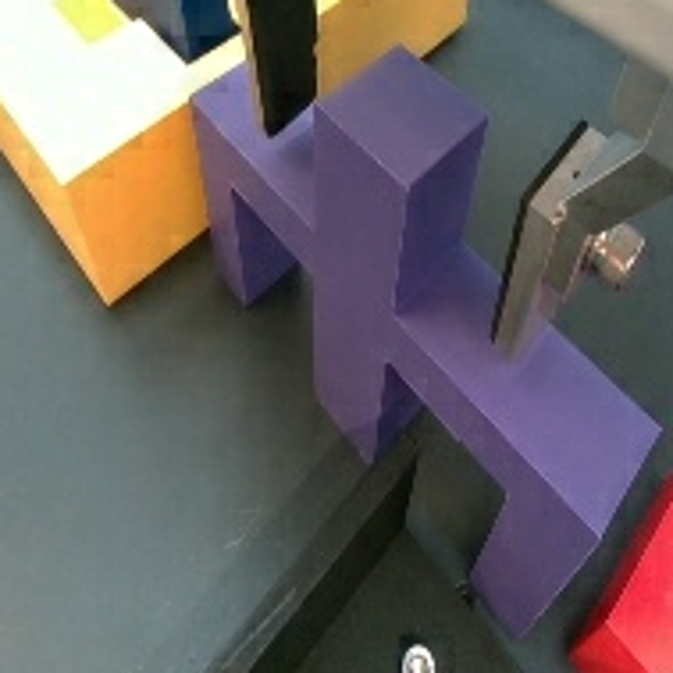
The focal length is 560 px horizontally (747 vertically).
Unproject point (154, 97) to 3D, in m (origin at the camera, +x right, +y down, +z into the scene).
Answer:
(-0.066, -0.065, 0.202)

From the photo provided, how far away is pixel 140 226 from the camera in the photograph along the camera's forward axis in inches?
8.45

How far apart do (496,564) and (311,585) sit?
59 mm

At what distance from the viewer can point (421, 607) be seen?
6.74 inches

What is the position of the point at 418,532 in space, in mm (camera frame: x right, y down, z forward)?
(28, 50, 188)

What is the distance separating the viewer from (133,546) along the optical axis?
18.5cm

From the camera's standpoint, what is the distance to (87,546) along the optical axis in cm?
18.5

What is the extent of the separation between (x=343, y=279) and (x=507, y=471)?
0.189 ft

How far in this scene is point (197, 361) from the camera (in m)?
0.217

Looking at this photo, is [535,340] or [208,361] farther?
[208,361]

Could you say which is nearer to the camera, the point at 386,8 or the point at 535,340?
the point at 535,340

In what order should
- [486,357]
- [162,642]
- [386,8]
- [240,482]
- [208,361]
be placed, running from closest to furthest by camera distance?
1. [486,357]
2. [162,642]
3. [240,482]
4. [208,361]
5. [386,8]

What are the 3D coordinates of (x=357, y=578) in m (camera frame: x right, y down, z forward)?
(0.006, 0.054, 0.165)

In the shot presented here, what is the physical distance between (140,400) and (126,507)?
0.103ft

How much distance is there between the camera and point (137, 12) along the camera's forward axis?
233 mm

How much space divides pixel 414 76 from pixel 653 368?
149 mm

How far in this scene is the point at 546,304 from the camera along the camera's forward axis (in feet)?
0.433

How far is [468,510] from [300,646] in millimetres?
71

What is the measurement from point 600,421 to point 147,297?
6.87 inches

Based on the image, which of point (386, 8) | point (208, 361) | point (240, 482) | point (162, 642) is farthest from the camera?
point (386, 8)

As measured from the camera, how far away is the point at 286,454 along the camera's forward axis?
200mm

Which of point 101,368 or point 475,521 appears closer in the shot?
point 475,521

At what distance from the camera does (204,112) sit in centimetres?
17.9
